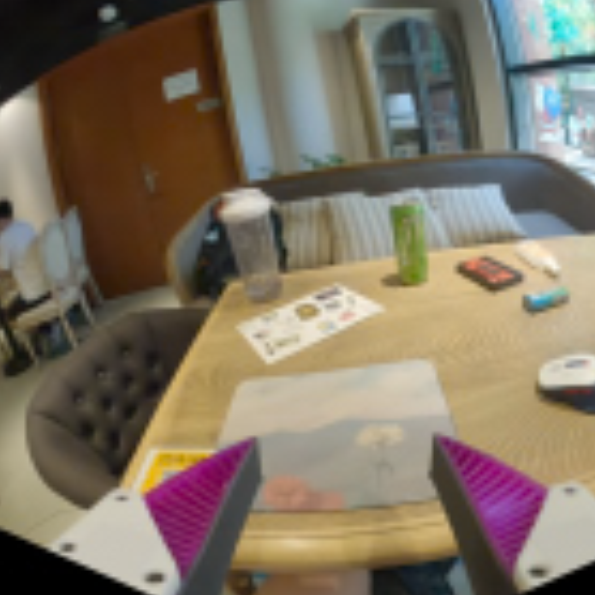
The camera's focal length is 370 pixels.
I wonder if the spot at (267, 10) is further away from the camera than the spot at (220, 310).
Yes
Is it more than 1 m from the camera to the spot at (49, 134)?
Yes
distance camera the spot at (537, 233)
1.24 m from the camera.
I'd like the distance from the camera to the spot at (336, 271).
0.80 m, roughly.
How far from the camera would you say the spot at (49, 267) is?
Somewhere near 2.18 m.
